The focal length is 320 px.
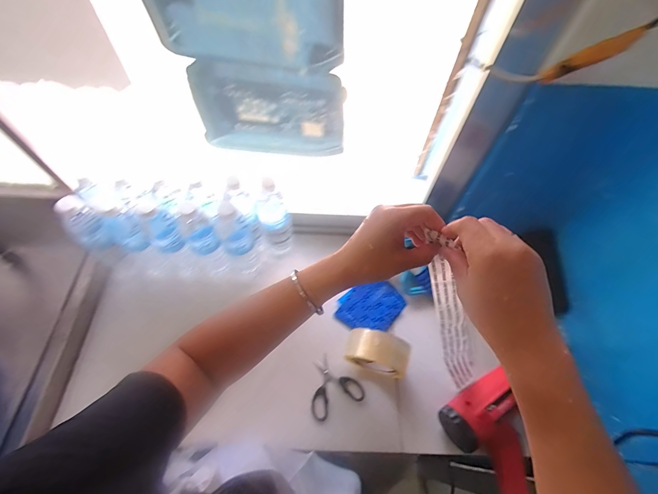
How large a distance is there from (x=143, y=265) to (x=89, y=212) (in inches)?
5.66

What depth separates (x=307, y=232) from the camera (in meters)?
0.745

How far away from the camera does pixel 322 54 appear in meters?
0.403

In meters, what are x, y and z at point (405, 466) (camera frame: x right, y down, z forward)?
(0.278, 0.801, 1.175)

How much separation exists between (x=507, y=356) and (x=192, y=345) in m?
0.321

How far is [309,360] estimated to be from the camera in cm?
59.7

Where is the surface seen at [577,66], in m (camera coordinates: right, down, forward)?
(0.269, -0.196, 0.348)

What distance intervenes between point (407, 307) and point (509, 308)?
1.351 feet

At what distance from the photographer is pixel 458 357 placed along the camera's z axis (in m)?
0.567

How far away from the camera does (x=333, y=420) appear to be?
21.59 inches

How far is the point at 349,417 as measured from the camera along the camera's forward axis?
0.551 meters

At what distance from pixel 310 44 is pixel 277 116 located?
0.125 metres

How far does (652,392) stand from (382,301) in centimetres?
40.6

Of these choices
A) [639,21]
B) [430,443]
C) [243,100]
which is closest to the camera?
[639,21]

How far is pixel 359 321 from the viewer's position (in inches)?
25.01

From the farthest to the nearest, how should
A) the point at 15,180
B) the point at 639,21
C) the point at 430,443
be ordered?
the point at 15,180 → the point at 430,443 → the point at 639,21

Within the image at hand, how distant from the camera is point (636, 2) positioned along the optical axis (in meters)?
0.320

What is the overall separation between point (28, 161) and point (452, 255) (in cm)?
84.3

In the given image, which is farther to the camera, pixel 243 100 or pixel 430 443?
pixel 430 443

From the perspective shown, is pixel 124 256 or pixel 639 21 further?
pixel 124 256

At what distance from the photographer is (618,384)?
0.493 m

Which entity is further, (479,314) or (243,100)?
(243,100)

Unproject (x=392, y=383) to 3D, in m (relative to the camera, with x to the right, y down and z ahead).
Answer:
(0.116, 0.250, 0.590)
